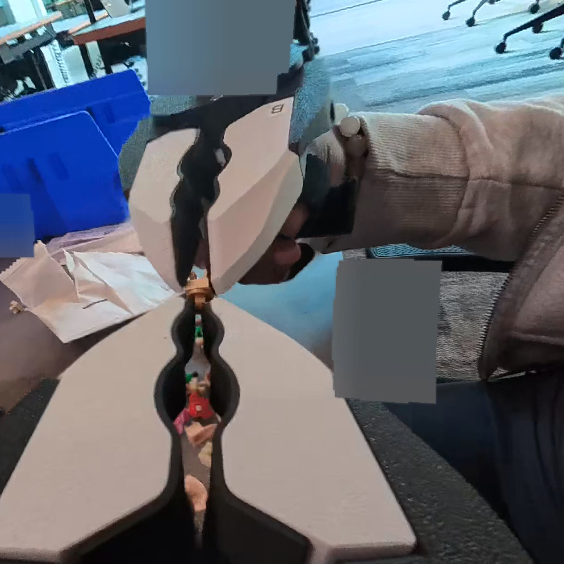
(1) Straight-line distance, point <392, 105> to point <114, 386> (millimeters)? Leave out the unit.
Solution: 2909
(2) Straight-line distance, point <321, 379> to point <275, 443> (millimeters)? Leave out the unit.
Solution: 21
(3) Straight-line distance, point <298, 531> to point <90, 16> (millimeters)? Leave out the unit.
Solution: 2156
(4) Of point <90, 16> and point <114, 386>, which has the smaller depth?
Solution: point <114, 386>
